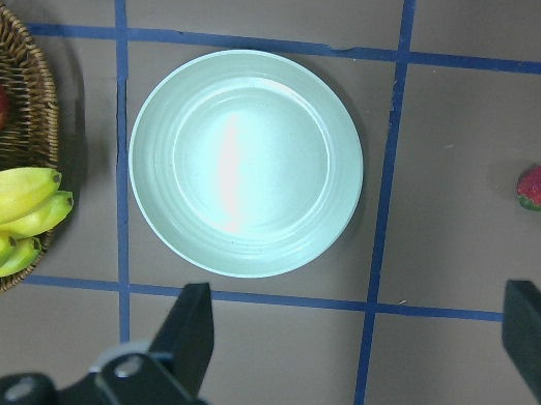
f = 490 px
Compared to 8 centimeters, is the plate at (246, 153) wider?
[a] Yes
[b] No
[a]
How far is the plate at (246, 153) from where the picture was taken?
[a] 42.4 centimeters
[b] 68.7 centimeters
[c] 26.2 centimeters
[a]
